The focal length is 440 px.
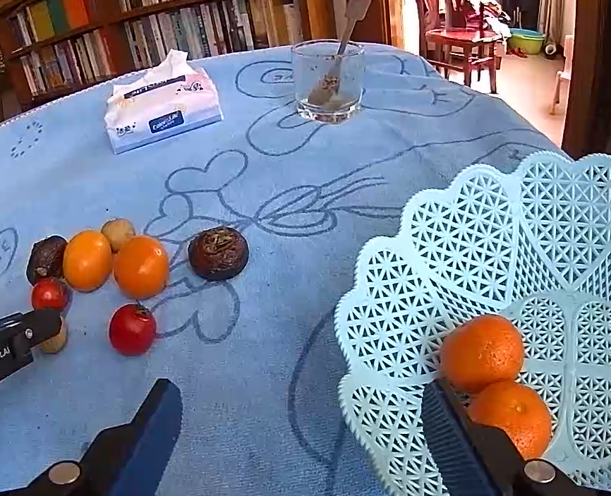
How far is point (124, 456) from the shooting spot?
7.7 cm

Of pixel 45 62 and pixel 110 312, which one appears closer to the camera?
pixel 110 312

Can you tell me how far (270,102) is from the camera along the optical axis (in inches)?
19.14

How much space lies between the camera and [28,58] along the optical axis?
1676 millimetres

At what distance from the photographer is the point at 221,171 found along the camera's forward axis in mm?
368

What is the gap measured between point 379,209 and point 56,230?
0.28 m

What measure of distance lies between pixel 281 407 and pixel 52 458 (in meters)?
0.13

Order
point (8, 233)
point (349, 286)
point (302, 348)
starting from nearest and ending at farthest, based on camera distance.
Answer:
point (302, 348)
point (349, 286)
point (8, 233)

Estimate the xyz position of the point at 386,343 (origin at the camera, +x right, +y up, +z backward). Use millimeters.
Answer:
(38, -44, -194)

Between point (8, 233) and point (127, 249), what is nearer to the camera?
point (127, 249)

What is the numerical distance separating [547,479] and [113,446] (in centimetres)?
9.0

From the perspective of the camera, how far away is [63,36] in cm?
152.0

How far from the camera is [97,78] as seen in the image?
5.345ft

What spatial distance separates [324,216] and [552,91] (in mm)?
3149

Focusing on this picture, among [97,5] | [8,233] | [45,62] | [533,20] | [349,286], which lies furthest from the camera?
[533,20]

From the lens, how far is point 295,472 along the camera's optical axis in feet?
0.56

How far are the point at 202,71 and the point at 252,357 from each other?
383mm

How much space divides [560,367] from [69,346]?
0.28 meters

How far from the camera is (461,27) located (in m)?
2.63

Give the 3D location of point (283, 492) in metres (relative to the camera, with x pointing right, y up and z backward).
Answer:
(-0.009, -0.103, -0.162)

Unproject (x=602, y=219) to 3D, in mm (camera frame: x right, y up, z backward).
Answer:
(169, 19, -204)

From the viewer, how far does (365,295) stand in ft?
0.65
